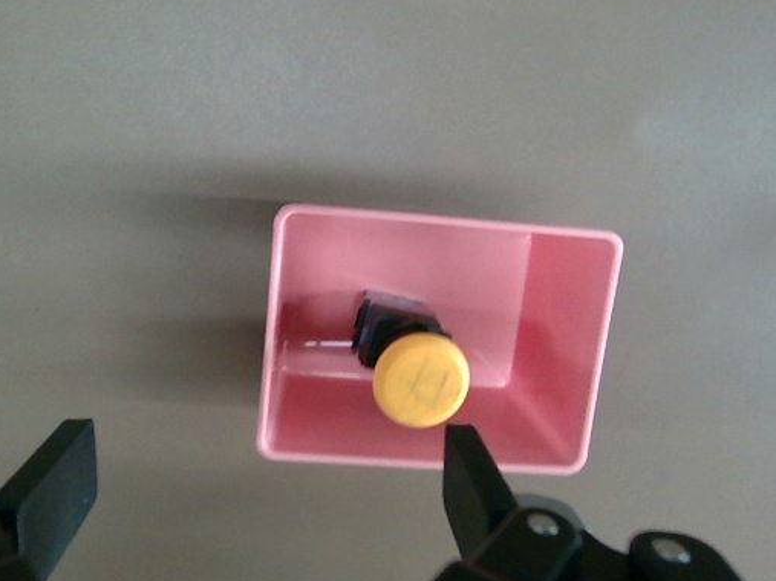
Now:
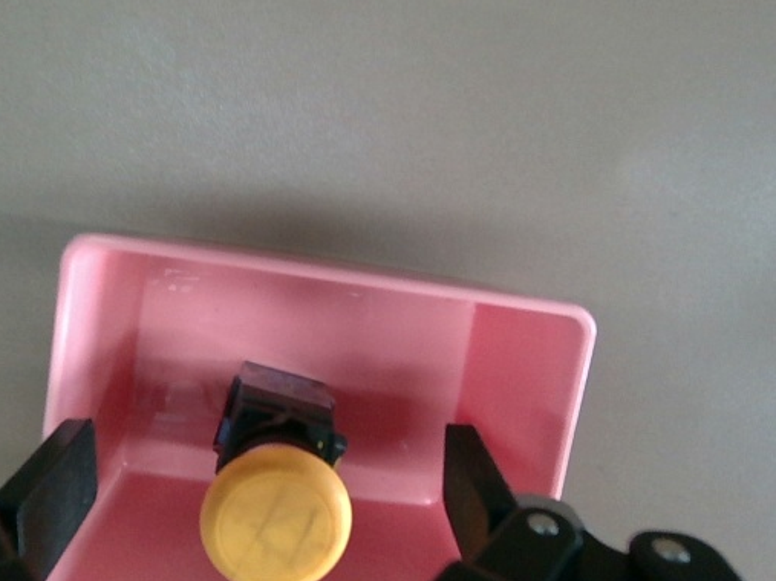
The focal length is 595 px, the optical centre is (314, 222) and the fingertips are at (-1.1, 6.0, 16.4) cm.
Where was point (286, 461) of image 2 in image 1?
[426, 341]
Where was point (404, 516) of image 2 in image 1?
[485, 394]
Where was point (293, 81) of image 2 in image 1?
[389, 82]
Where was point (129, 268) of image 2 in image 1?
[298, 226]
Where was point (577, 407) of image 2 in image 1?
[610, 307]
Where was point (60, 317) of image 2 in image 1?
[275, 261]
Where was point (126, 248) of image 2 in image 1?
[305, 211]
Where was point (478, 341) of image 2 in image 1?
[534, 263]
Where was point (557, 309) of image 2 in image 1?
[594, 234]
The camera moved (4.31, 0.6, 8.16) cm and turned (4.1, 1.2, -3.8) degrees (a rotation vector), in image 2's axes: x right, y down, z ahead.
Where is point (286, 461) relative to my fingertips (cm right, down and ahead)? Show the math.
Same point in image 1: (426, 341)
Lens distortion: small
Corrected for the turn = (426, 341) rotated by (-4.1, -1.2, 3.8) degrees = (405, 392)
Shift in x = 405 − 286 = 119 px
Pixels from centre = 405 − 314 = 91 px
Depth = (focal length × move right − pixels from centre × move ahead) / shift = (595 × 4.31 − 91 × 8.16) / 119 = (2564.45 − 742.56) / 119 = 1821.89 / 119 = 15.3 cm
Right of the camera = (x − centre x) × depth / focal length = (286 − 314) × 15.3 / 595 = -0.7 cm
Down from the camera = (y − centre y) × depth / focal length = (461 − 222) × 15.3 / 595 = 6.1 cm
From the fingertips = (right, down, depth) − fingertips = (-0.7, 6.1, 15.3) − (-1.1, 6.0, 16.4) = (0.4, 0.1, -1.1) cm
Would the fingertips close on that exact spot? yes
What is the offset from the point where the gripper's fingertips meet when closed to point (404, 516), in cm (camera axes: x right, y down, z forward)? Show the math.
Same point in image 1: (485, 394)
Lens distortion: small
Corrected for the turn = (485, 394) rotated by (-4.1, -1.2, 3.8) degrees = (462, 451)
Shift in y = 451 − 516 = -65 px
Pixels from centre = 451 − 222 = 229 px
Depth = (focal length × move down − pixels from centre × move ahead) / shift = (595 × 0.6 − 229 × 8.16) / (-65) = (357 − 1868.64) / (-65) = -1511.64 / (-65) = 23.3 cm
Right of the camera ≈ 3.6 cm
Down from the camera ≈ 11.6 cm
From the fingertips = (right, down, depth) − fingertips = (3.6, 11.6, 23.3) − (-1.1, 6.0, 16.4) = (4.7, 5.6, 6.9) cm
Would the fingertips close on that exact spot? no
